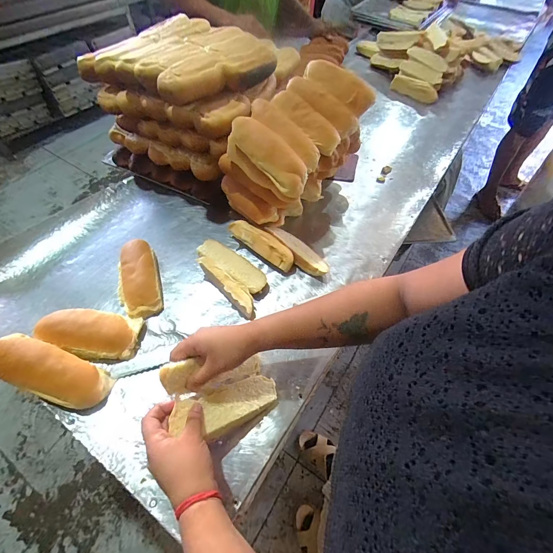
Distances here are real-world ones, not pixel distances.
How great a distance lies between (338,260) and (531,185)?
7.067 feet

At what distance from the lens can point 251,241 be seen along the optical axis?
57.7cm

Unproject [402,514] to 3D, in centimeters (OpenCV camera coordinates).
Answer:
(6.7, 12.7, 15.8)

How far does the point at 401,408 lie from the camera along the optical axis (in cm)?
19.1

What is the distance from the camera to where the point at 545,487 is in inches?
4.70

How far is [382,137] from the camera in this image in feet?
3.03

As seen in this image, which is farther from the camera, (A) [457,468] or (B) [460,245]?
(B) [460,245]

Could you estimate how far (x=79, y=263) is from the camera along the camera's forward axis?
1.840 ft

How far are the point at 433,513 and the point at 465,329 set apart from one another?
0.340 ft

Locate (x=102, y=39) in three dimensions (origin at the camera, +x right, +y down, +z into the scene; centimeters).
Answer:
(-122.3, -166.8, 208.0)

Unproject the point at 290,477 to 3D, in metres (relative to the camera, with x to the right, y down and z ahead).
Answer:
(0.052, 0.731, 1.075)

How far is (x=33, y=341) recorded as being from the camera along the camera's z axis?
41.2cm

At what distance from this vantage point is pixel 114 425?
408 millimetres

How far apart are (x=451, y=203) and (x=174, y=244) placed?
198.9 cm

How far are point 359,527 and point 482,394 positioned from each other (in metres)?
0.10

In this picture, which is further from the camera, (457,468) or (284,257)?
(284,257)

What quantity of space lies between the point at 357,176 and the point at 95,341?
0.66 m

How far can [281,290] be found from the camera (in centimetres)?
53.7

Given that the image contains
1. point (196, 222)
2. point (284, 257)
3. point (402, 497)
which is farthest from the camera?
point (196, 222)

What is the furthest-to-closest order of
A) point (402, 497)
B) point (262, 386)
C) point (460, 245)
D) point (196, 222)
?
point (460, 245)
point (196, 222)
point (262, 386)
point (402, 497)

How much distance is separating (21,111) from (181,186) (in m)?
2.07

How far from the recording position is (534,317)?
16.2cm
